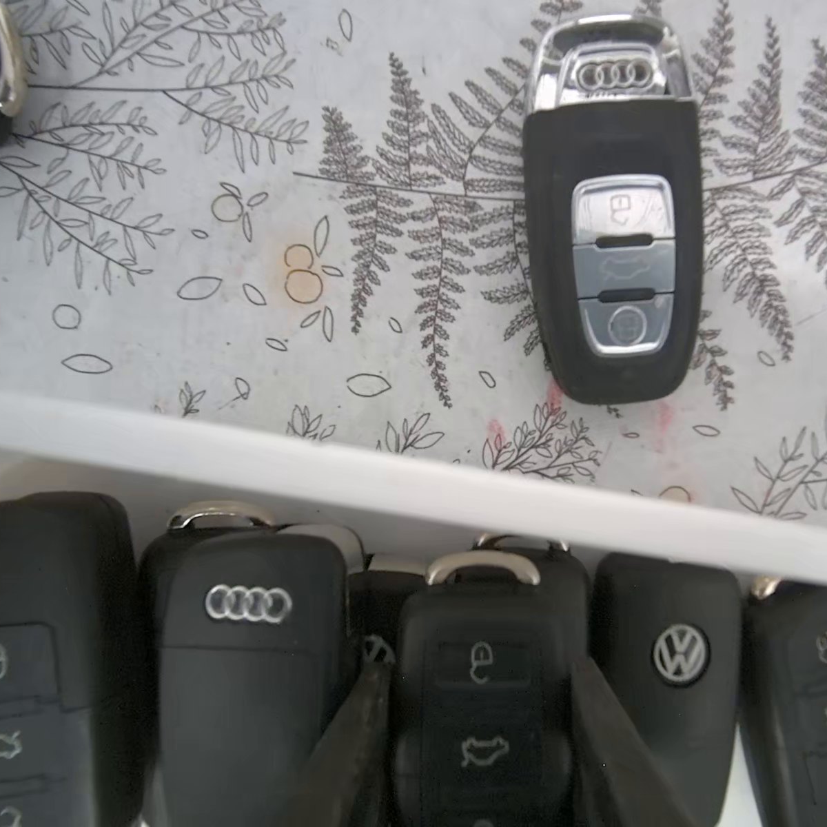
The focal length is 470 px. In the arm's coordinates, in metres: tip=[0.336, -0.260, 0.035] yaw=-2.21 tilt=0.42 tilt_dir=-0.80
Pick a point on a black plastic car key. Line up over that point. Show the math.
Black plastic car key: at (482, 687)
Going straight down, the gripper lands at: (472, 679)
Gap right in the picture ~ 0.000 m
Gap up in the picture ~ 0.008 m
Picture right, in the arm's axes = (cos(yaw), sin(yaw)) = (cos(-2.21), sin(-2.21)) = (-0.597, -0.803)
Picture up, in the arm's axes = (-sin(yaw), cos(yaw)) = (0.803, -0.597)
Move = gap right * picture right + gap up * picture up = 0.000 * (-0.597, -0.803) + 0.008 * (0.803, -0.597) = (0.006, -0.005) m
Goal = tip + move = (0.336, -0.260) + (0.006, -0.005) = (0.342, -0.265) m
Length of the move = sqrt(0.006**2 + (-0.005)**2) = 0.008 m
Lined up before the move (within 0.02 m)? 0.008 < 0.02, so yes
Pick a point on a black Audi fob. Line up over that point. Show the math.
Black Audi fob: at (619, 244)
Going straight down, the gripper lands at: (472, 679)
Gap right in the picture ~ 0.033 m
Gap up in the picture ~ 0.084 m
Picture right, in the arm's axes = (cos(yaw), sin(yaw)) = (cos(-2.21), sin(-2.21)) = (-0.597, -0.803)
Picture up, in the arm's axes = (-sin(yaw), cos(yaw)) = (0.803, -0.597)
Move = gap right * picture right + gap up * picture up = 0.033 * (-0.597, -0.803) + 0.084 * (0.803, -0.597) = (0.048, -0.077) m
Goal = tip + move = (0.336, -0.260) + (0.048, -0.077) = (0.384, -0.337) m
Length of the move = sqrt(0.048**2 + (-0.077)**2) = 0.091 m
Lined up before the move (within 0.02 m)? 0.091 >= 0.02, so no
